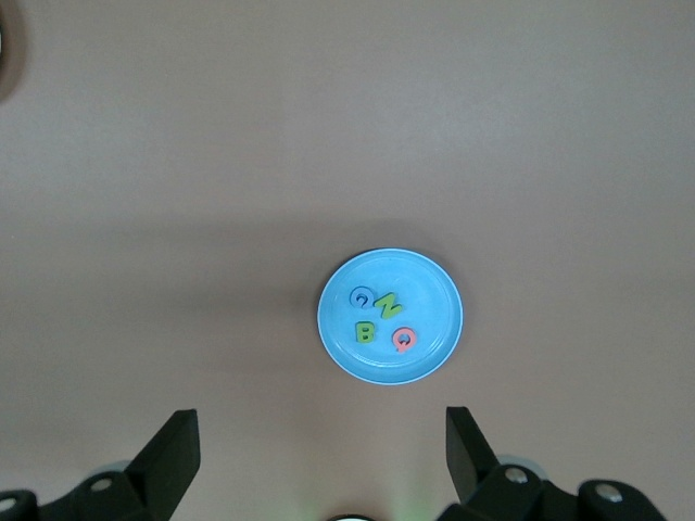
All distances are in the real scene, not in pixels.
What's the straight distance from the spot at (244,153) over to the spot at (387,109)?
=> 19.4 centimetres.
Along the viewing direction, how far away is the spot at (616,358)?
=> 59.8 centimetres.
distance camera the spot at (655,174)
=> 53.9 centimetres.
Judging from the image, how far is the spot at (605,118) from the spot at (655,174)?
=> 10.0 centimetres.
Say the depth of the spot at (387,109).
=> 53.5 centimetres.
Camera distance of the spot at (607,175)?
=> 54.2 centimetres.
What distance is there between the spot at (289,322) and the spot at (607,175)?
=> 47.1 centimetres.
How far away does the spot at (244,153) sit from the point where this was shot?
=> 55.4 centimetres.
